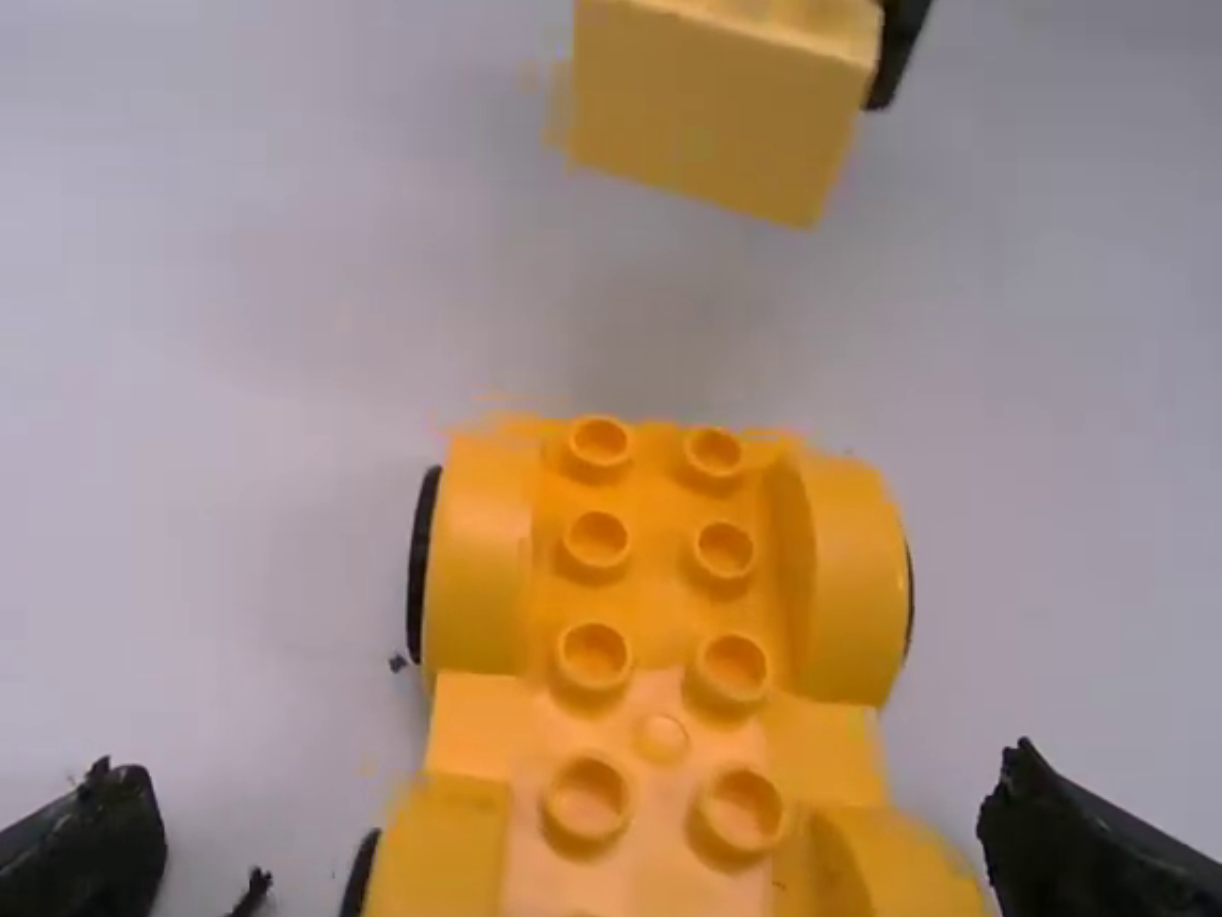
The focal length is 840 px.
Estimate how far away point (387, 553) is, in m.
0.129
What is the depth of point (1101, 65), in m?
0.267
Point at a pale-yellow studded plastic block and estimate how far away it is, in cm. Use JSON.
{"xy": [721, 97], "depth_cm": 8.9}
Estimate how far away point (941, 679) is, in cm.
12.4
